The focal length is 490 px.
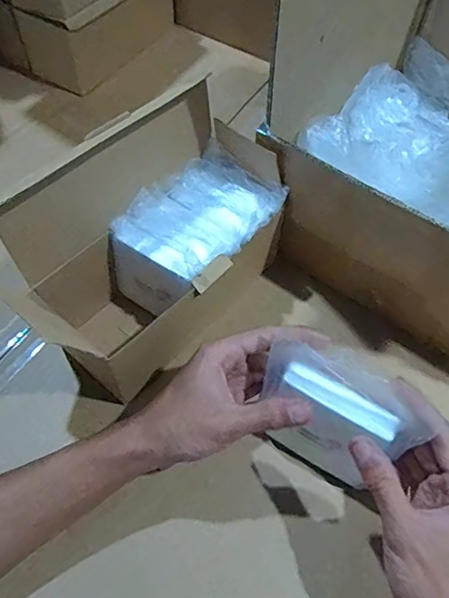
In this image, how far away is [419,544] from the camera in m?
0.303

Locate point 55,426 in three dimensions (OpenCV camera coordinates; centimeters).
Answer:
(-14.1, 10.6, 43.0)

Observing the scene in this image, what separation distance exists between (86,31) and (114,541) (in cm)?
56.0

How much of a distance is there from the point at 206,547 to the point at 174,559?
2.4 centimetres

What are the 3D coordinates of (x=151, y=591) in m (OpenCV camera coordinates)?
(-0.052, 0.211, 0.382)

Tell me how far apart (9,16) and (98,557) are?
60.8 centimetres

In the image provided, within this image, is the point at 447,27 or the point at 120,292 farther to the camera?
the point at 447,27

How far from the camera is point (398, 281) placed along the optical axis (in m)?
0.447

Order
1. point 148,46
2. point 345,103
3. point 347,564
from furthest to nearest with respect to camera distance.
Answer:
point 148,46, point 345,103, point 347,564

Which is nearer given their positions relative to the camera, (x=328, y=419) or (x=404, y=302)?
(x=328, y=419)

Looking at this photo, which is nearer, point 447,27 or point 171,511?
point 171,511

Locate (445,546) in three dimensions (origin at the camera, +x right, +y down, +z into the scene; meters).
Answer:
(0.131, 0.145, 0.301)

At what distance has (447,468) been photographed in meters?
0.328

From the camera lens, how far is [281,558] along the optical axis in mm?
386

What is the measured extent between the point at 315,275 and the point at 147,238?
177 millimetres

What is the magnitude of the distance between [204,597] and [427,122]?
1.685ft

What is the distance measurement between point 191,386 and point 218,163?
0.211m

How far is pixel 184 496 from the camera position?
404 mm

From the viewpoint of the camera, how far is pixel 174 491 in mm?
405

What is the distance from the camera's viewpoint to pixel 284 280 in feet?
1.683

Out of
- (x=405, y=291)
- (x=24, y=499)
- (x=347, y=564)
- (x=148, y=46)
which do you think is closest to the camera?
(x=24, y=499)

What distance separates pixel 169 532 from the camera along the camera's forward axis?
39.6 cm

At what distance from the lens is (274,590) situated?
37.6cm
